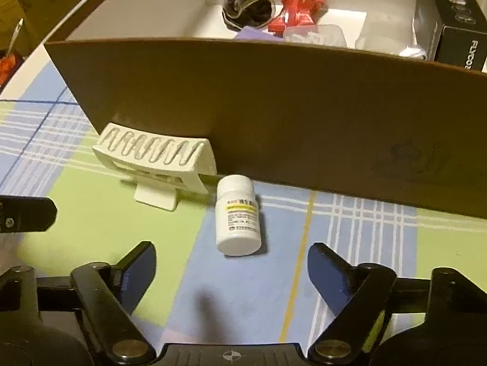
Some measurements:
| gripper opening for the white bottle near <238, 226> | 0.026 m. |
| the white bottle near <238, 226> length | 0.051 m. |
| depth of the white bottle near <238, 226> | 0.201 m. |
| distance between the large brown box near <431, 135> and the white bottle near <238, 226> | 0.120 m. |
